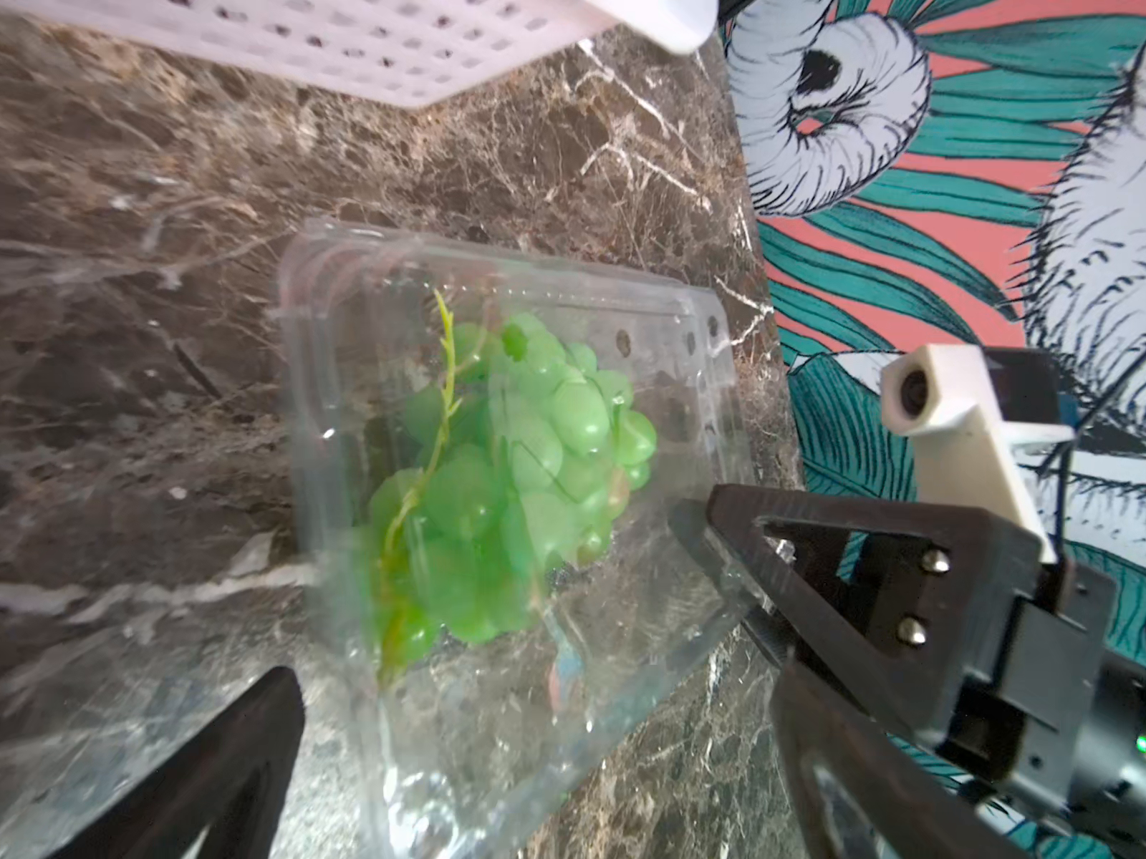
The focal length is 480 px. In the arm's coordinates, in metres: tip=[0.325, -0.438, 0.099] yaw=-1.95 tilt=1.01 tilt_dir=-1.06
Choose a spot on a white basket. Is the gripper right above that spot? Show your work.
White basket: pixel (397, 51)
Going straight down, the gripper lands at: (355, 639)
Error right in the picture ≈ -0.022 m (measured parallel to the ground, though from here the point appears right of the landing spot)
Error up in the picture ≈ 0.157 m
Picture right, in the arm's axes = (cos(yaw), sin(yaw)) = (cos(-1.95), sin(-1.95)) = (-0.370, -0.929)
Picture up, in the arm's axes = (-sin(yaw), cos(yaw)) = (0.929, -0.370)
Move = error right × picture right + error up × picture up = -0.022 × (-0.370, -0.929) + 0.157 × (0.929, -0.370) = (0.154, -0.038) m
New position = tip + move = (0.325, -0.438) + (0.154, -0.038) = (0.479, -0.476) m
Length of the move = √(0.154² + (-0.038)²) = 0.159 m
Lined up (within 0.02 m)? 0.159 ≥ 0.02, so no
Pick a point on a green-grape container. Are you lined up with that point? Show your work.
Green-grape container: pixel (488, 723)
Going straight down, the gripper lands at: (355, 639)
Error right in the picture ≈ 0.055 m
Error up in the picture ≈ -0.033 m
Picture right, in the arm's axes = (cos(yaw), sin(yaw)) = (cos(-1.95), sin(-1.95)) = (-0.370, -0.929)
Picture up, in the arm's axes = (-sin(yaw), cos(yaw)) = (0.929, -0.370)
Move = error right × picture right + error up × picture up = 0.055 × (-0.370, -0.929) + (-0.033) × (0.929, -0.370) = (-0.051, -0.039) m
New position = tip + move = (0.325, -0.438) + (-0.051, -0.039) = (0.274, -0.477) m
Length of the move = √((-0.051)² + (-0.039)²) = 0.064 m
Lined up (within 0.02 m)? 0.064 ≥ 0.02, so no
